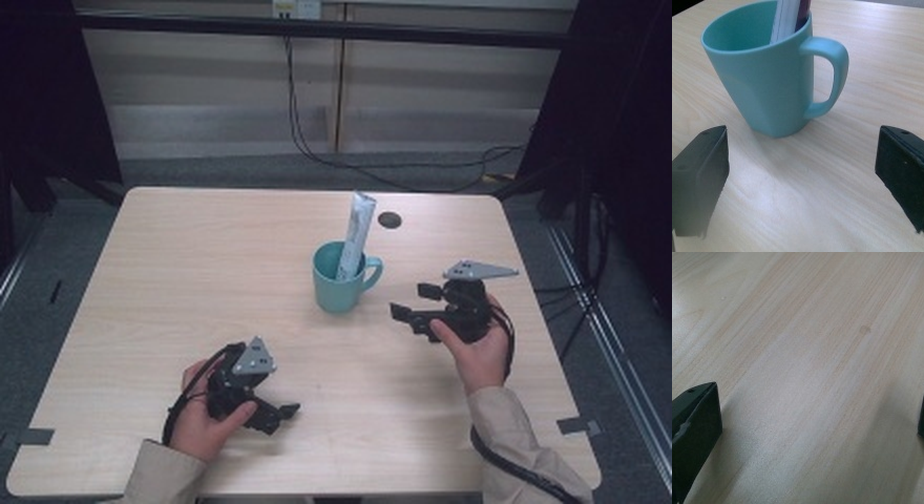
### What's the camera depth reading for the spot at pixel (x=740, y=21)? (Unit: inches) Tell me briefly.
Roughly 8.1 inches.

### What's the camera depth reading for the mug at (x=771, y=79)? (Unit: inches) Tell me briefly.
Roughly 6.5 inches.

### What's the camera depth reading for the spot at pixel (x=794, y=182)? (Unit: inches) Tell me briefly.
Roughly 7.5 inches.

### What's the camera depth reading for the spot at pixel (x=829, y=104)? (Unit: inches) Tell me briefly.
Roughly 7.4 inches.

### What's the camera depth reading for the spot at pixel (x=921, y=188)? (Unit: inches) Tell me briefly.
Roughly 2.9 inches.

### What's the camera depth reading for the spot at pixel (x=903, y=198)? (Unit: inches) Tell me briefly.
Roughly 3.3 inches.

